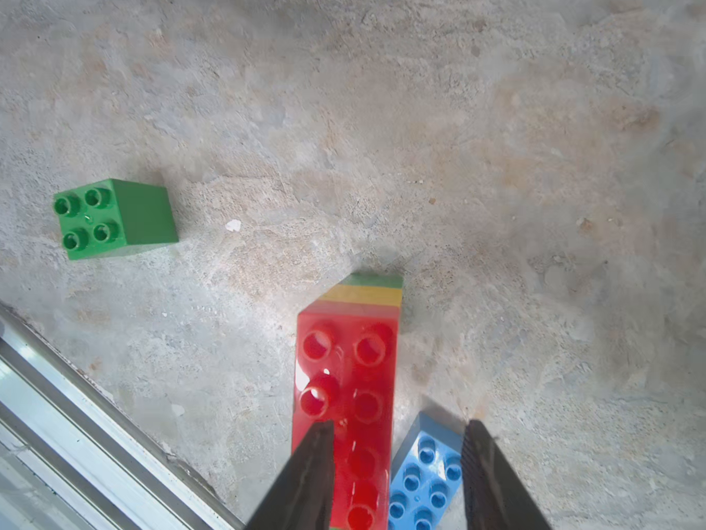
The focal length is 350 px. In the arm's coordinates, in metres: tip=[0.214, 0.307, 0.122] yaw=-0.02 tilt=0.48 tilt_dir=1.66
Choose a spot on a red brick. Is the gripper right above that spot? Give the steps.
Red brick: pixel (346, 392)
Where the gripper would land: (409, 331)
Gap right in the image ≈ -0.019 m
Gap up in the image ≈ 0.001 m
Image right, in the arm's axes = (cos(yaw), sin(yaw)) = (cos(-0.02), sin(-0.02)) = (1.000, -0.020)
Image up, in the arm's axes = (-sin(yaw), cos(yaw)) = (0.020, 1.000)
Move = gap right × image right + gap up × image up = -0.019 × (1.000, -0.020) + 0.001 × (0.020, 1.000) = (-0.019, 0.001) m
Target = tip + move = (0.214, 0.307) + (-0.019, 0.001) = (0.195, 0.308) m
Distance to move = √((-0.019)² + 0.001²) = 0.019 m
Lined up (within 0.02 m)? 0.019 < 0.02, so yes
